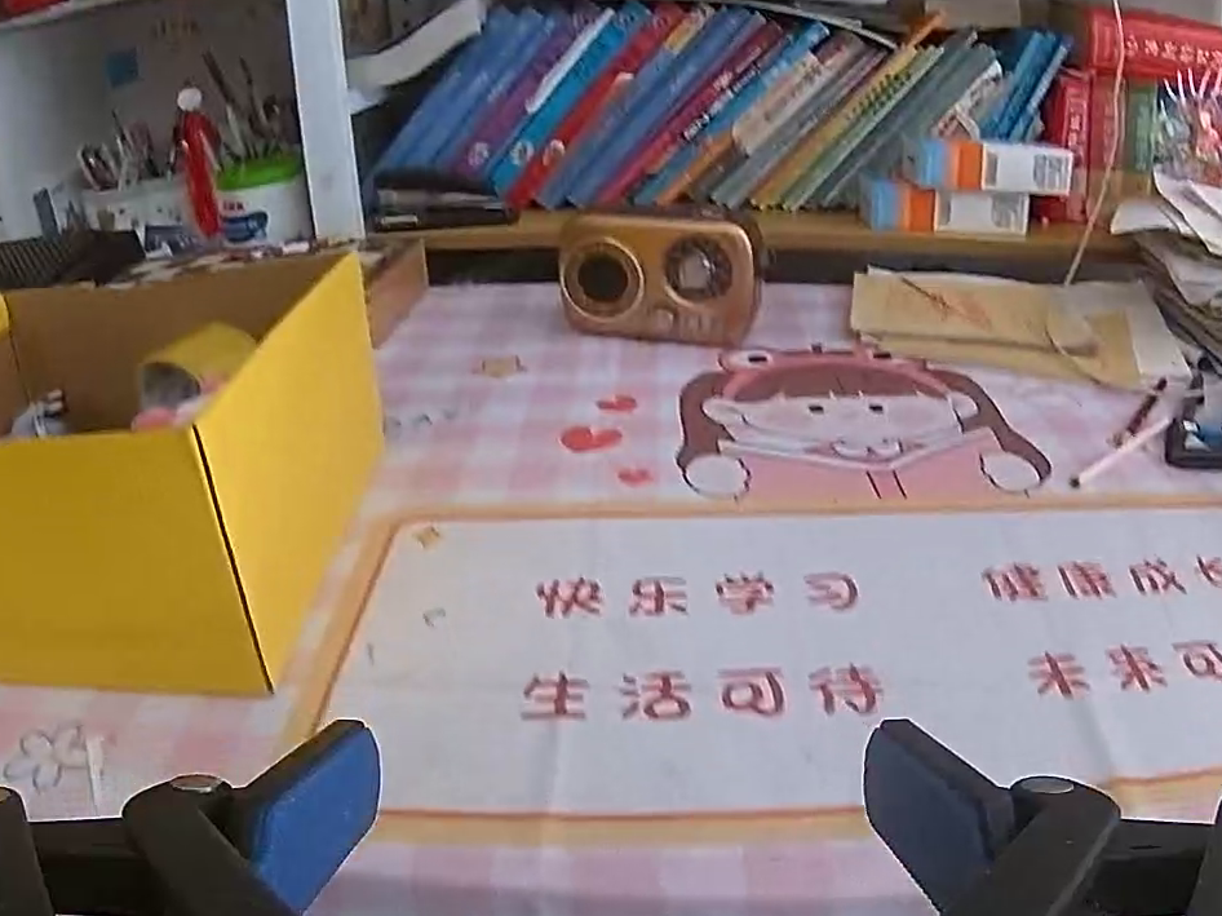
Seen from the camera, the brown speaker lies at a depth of 62.9 centimetres.
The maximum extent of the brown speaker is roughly 14.1 centimetres.
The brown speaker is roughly 8.5 centimetres across.
